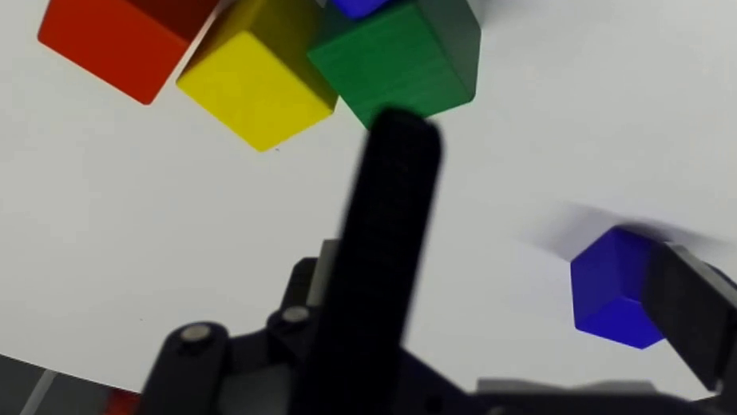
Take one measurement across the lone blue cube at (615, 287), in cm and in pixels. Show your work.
True size: about 7.2 cm
Edge pixels: (611, 228), (619, 342)
Apparent size = sqrt((619 - 611)^2 + (342 - 228)^2) = 114 px
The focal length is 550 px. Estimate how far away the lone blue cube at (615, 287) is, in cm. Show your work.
Distance = focal length * true size / apparent size = 550 * 7.2 / 114 = 34.7 cm
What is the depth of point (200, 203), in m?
0.393
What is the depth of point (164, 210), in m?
0.408
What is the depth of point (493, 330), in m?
0.474
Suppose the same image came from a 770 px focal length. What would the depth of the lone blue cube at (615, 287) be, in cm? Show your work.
Distance = focal length * true size / apparent size = 770 * 7.2 / 114 = 48.6 cm
